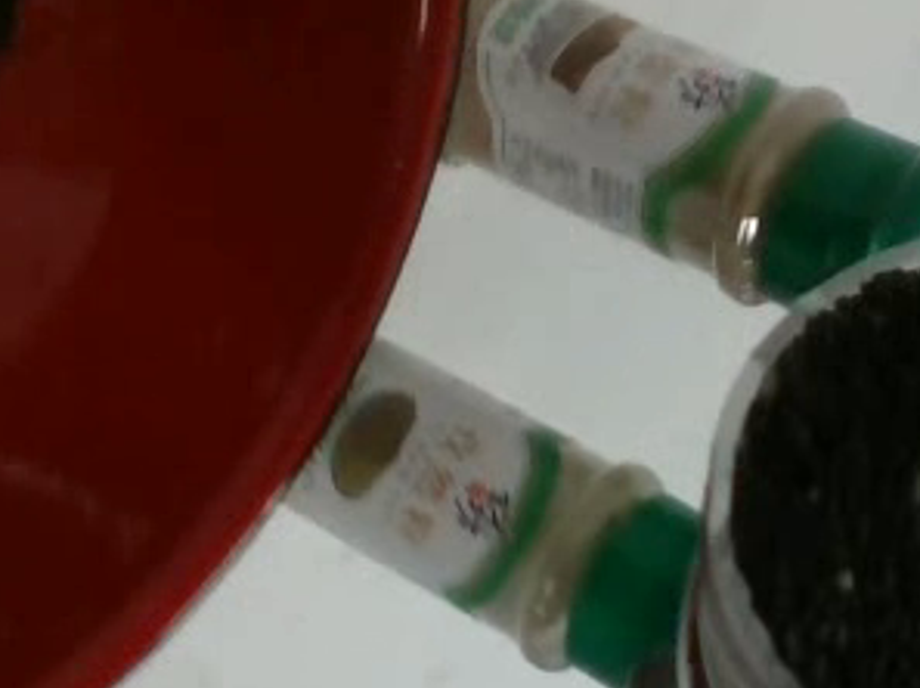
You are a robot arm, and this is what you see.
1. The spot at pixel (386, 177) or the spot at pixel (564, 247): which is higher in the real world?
The spot at pixel (386, 177).
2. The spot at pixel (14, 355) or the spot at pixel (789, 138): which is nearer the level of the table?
The spot at pixel (14, 355).
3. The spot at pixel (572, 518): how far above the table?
7.2 centimeters.
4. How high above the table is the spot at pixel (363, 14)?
5.3 centimeters.
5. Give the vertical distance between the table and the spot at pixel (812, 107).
7.5 centimeters.
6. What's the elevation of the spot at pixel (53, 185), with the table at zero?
2.3 centimeters.
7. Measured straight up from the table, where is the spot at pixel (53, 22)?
1.8 centimeters.
